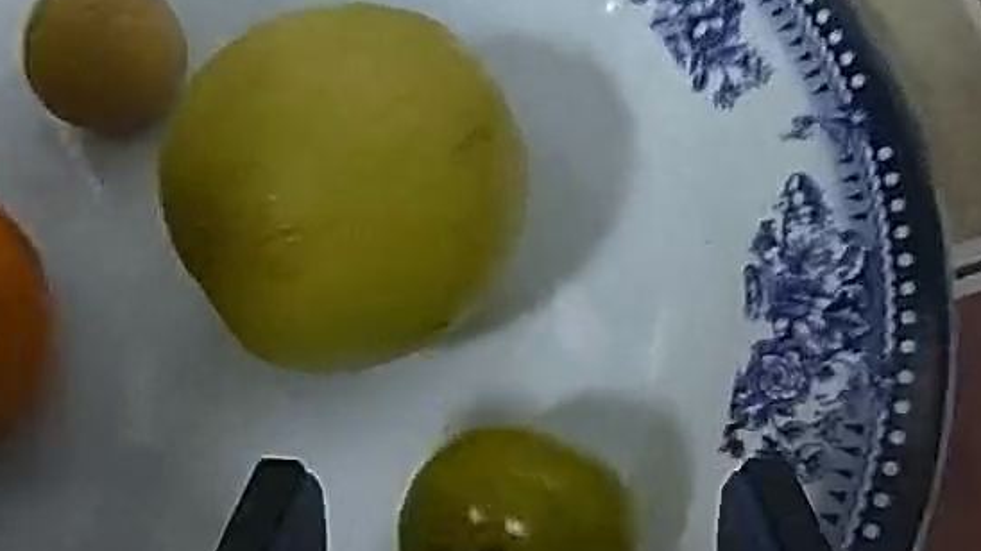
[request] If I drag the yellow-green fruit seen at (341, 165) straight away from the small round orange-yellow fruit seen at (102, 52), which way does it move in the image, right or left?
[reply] right
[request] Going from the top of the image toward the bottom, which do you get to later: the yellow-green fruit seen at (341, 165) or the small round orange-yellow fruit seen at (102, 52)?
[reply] the yellow-green fruit
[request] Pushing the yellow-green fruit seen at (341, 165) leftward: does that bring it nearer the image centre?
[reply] no
